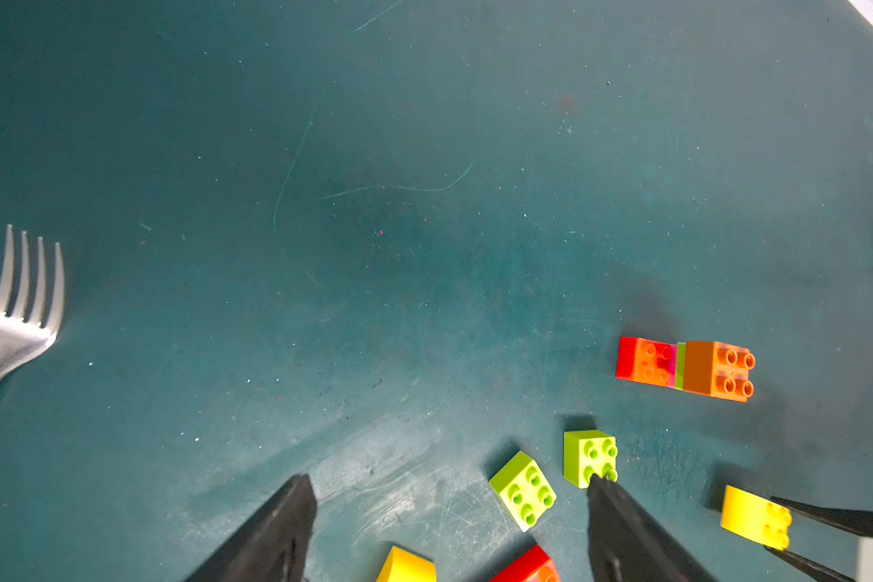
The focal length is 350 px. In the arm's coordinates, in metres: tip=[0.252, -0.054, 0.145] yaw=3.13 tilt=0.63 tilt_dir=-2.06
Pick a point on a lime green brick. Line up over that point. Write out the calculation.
Lime green brick: at (519, 484)
Where the gripper would land: (386, 405)
Error right in the picture ≈ 0.086 m
Error up in the picture ≈ -0.051 m
Picture right, in the arm's axes = (cos(yaw), sin(yaw)) = (cos(3.13), sin(3.13)) = (-1.000, 0.012)
Picture up, in the arm's axes = (-sin(yaw), cos(yaw)) = (-0.012, -1.000)
Move = error right × picture right + error up × picture up = 0.086 × (-1.000, 0.012) + (-0.051) × (-0.012, -1.000) = (-0.085, 0.052) m
New position = tip + move = (0.252, -0.054) + (-0.085, 0.052) = (0.167, -0.002) m
Length of the move = √((-0.085)² + 0.052²) = 0.100 m
Lined up to begin with (within 0.02 m)? 0.100 ≥ 0.02, so no
